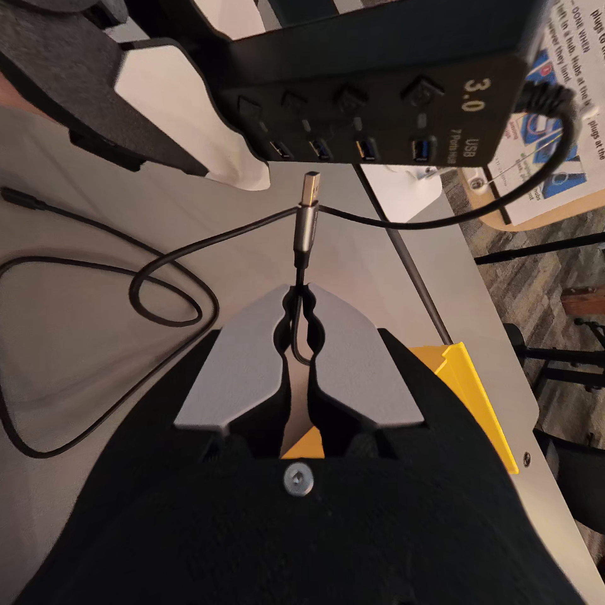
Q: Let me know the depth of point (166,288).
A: 257 millimeters
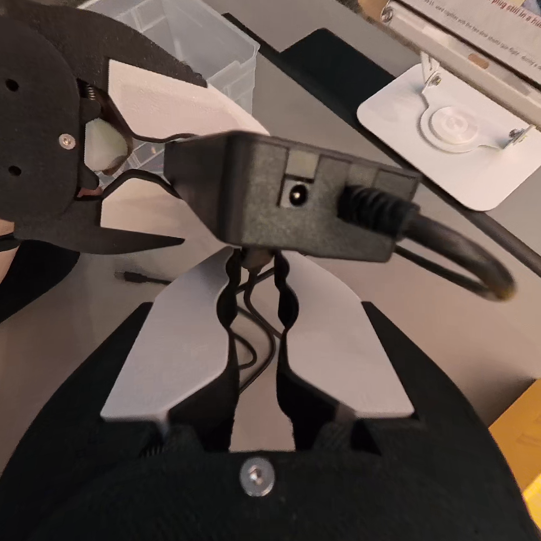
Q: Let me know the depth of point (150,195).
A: 140 millimeters
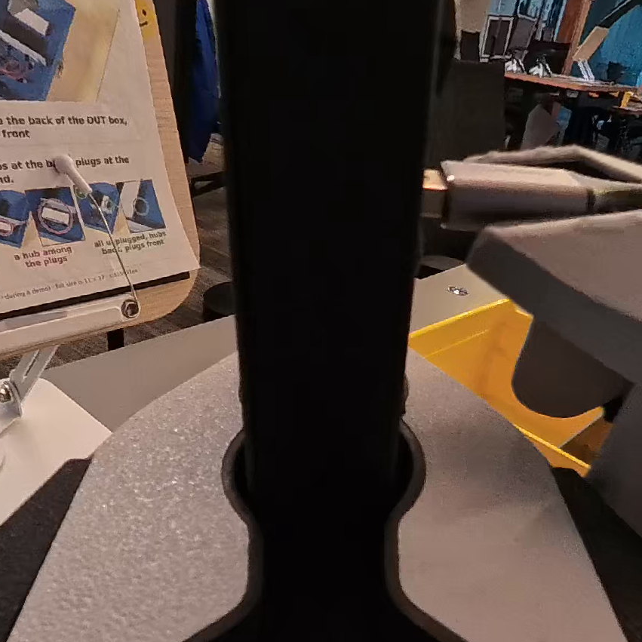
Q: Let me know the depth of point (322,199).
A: 65 millimeters
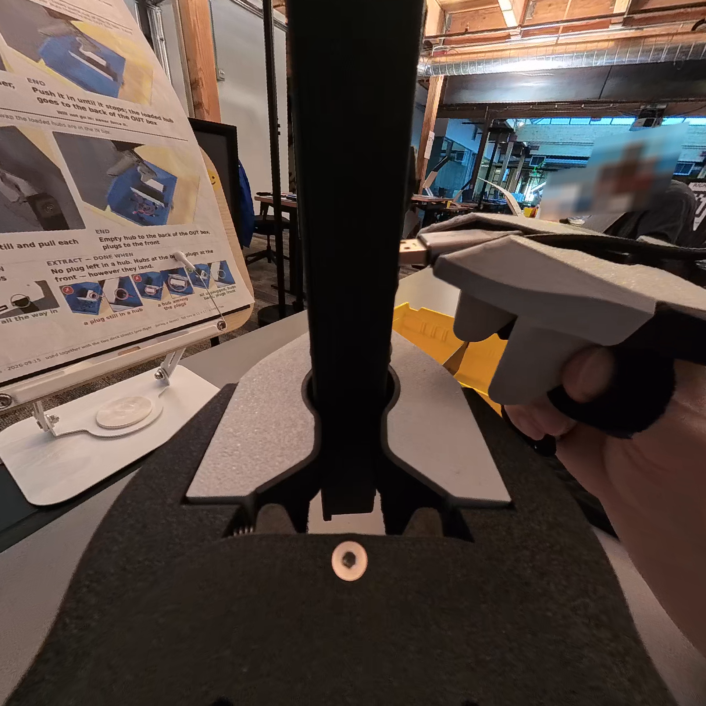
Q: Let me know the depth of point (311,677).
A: 38 millimeters
